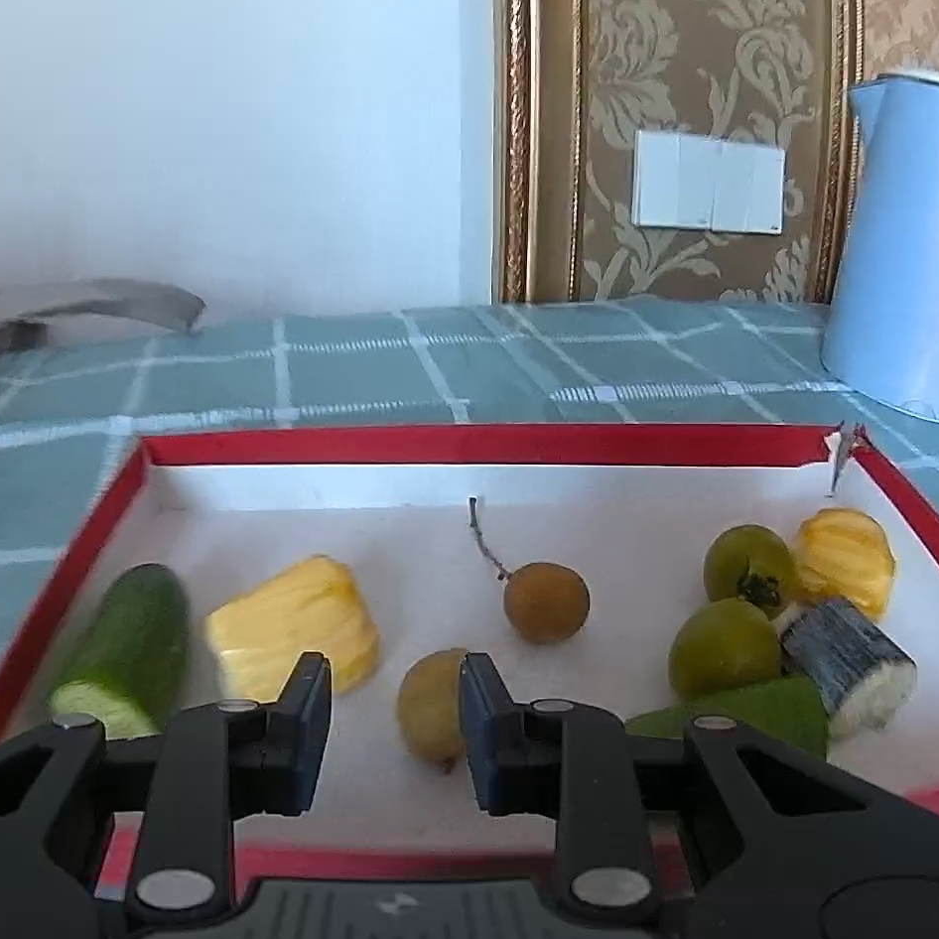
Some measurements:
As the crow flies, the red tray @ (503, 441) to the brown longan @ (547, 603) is 9.3 centimetres.
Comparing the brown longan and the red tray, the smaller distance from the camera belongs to the brown longan.
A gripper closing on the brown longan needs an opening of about 2.8 centimetres.
